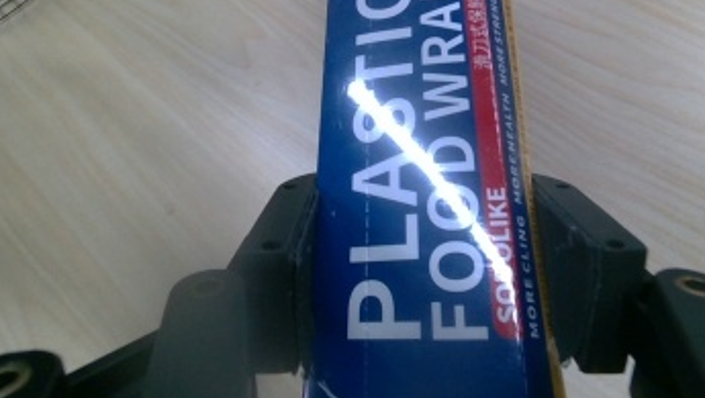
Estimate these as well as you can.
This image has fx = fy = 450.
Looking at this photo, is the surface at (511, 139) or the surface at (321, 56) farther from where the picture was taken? That's the surface at (321, 56).
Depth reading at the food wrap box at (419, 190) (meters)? About 0.077 m from the camera.
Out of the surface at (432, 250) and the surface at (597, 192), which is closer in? The surface at (432, 250) is nearer.
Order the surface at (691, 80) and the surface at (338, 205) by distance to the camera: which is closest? The surface at (338, 205), I think.
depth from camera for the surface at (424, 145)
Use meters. It's roughly 0.080 m from the lens.
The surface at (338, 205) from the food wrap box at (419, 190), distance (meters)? Around 0.015 m.
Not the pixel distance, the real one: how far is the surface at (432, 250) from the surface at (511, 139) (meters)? 0.025 m or so.
